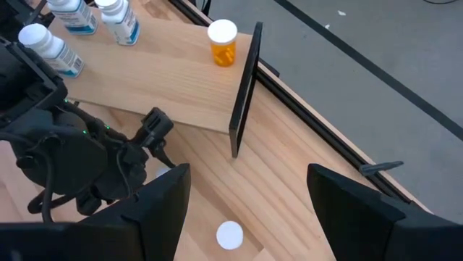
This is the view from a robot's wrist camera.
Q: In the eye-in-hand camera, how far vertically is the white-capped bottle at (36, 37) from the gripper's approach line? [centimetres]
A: About 6.6 centimeters up.
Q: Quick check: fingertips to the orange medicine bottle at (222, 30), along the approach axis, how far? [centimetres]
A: 28.9 centimeters from the fingertips.
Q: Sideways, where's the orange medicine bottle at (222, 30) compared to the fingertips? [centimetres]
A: That's 2.2 centimeters left.
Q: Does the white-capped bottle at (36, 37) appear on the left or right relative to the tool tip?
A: I'd say left.
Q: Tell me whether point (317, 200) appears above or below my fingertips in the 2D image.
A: In the 2D image, point (317, 200) is below the fingertips.
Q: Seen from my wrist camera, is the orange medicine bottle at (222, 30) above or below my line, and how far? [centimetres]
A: 7.5 centimeters up in the wrist view.
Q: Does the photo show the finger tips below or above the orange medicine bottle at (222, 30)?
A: The finger tips appear below the orange medicine bottle at (222, 30) in the photo.
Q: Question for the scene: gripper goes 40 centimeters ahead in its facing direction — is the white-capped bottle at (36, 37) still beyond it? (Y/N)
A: N
